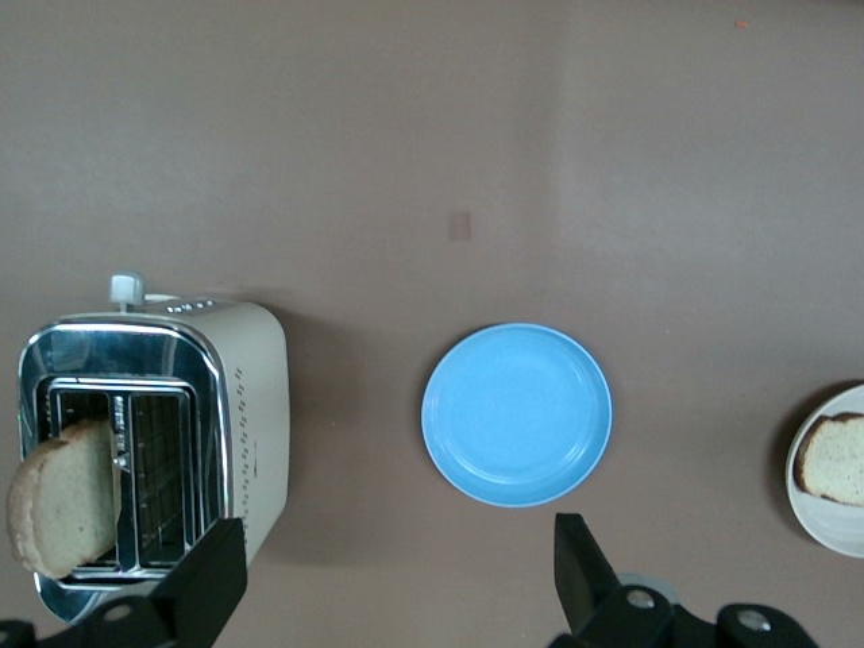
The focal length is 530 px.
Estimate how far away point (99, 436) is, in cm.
39.3
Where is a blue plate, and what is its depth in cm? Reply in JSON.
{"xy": [517, 404], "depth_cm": 56.1}
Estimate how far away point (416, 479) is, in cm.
58.0
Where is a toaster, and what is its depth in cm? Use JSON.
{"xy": [184, 374], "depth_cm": 37.4}
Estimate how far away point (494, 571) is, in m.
0.595
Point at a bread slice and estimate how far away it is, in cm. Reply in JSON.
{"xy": [61, 512], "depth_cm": 36.5}
